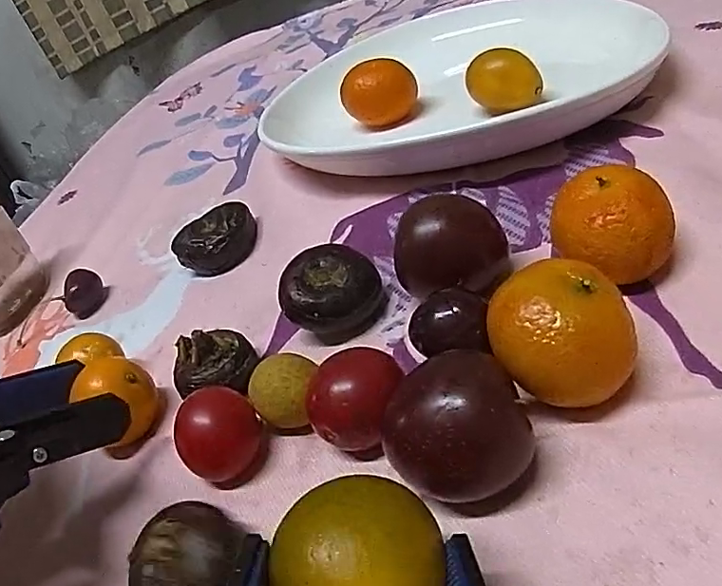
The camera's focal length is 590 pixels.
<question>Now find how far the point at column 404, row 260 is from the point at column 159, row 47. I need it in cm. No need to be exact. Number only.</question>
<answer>134</answer>
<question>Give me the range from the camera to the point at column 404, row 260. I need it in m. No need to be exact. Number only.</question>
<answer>0.20</answer>
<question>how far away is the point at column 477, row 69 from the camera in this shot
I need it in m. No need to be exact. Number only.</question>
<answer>0.29</answer>
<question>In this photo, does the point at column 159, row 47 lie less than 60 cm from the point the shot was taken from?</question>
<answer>no</answer>
